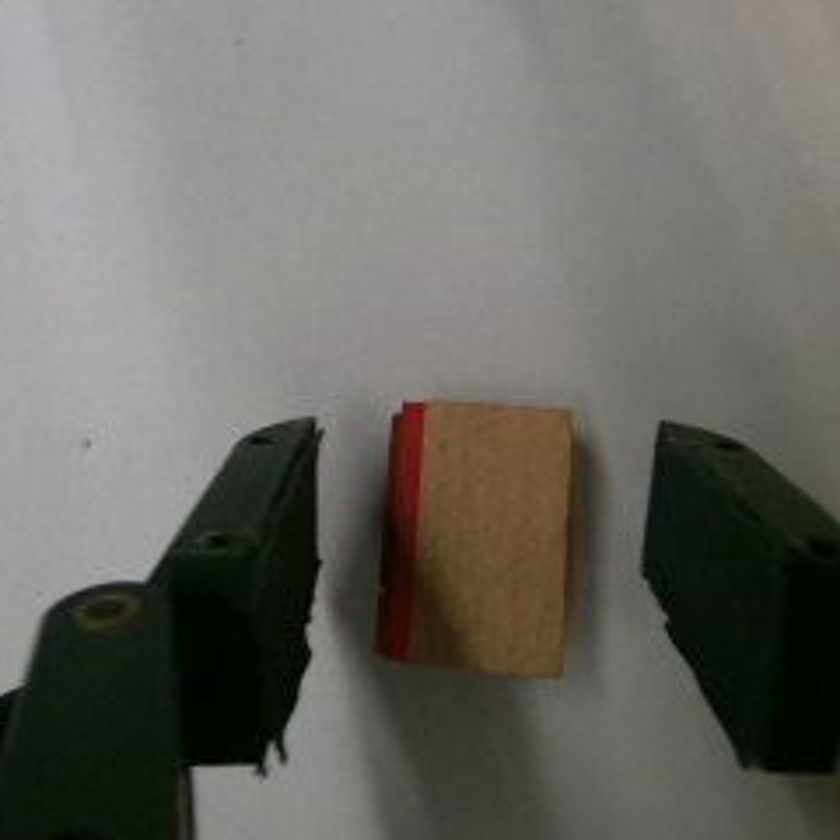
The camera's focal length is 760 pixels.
What's the camera depth reading for the small wooden block? Report lengths in centimetres.

Roughly 10.2 cm from the viewpoint.

What's the small wooden block's width? Report lengths in centimetres.

Roughly 2.5 cm.

Can you estimate how long the small wooden block is? Report lengths in centimetres.

Around 3.5 cm, longest side.

